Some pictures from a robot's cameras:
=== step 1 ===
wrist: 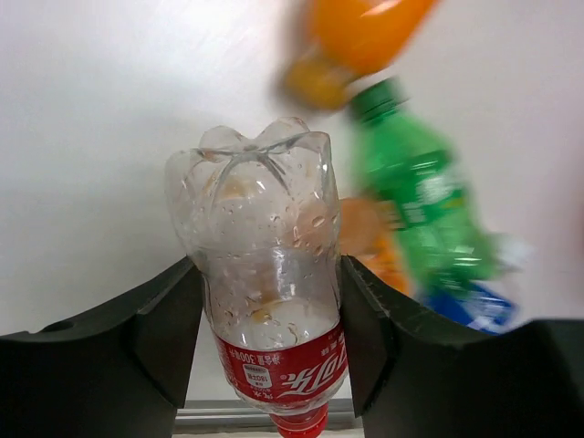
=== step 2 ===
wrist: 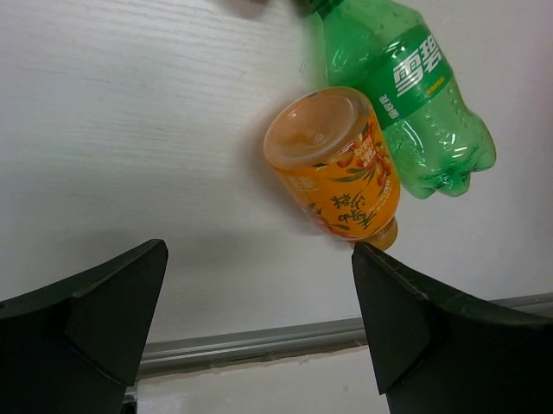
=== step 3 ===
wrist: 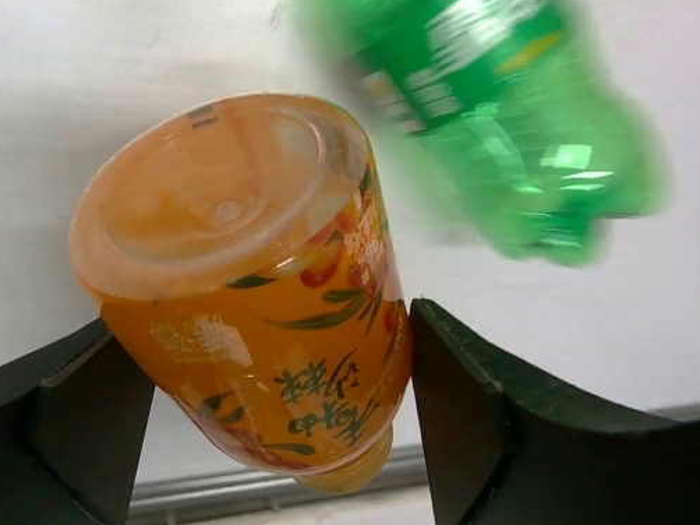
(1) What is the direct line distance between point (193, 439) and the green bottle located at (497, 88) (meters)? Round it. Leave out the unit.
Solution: 0.19
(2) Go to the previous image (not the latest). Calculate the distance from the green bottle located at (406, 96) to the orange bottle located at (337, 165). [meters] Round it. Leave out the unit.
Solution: 0.06
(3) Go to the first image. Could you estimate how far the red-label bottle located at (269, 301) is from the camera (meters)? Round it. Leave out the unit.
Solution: 0.13
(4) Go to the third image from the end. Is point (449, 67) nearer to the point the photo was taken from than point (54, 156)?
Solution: No.
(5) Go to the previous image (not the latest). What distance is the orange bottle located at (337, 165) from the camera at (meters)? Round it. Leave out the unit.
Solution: 0.17
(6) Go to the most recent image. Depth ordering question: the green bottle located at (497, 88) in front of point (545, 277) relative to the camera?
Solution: Yes.
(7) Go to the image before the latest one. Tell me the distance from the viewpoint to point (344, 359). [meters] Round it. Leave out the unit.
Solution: 0.32
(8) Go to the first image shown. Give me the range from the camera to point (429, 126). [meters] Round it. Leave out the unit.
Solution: 0.28
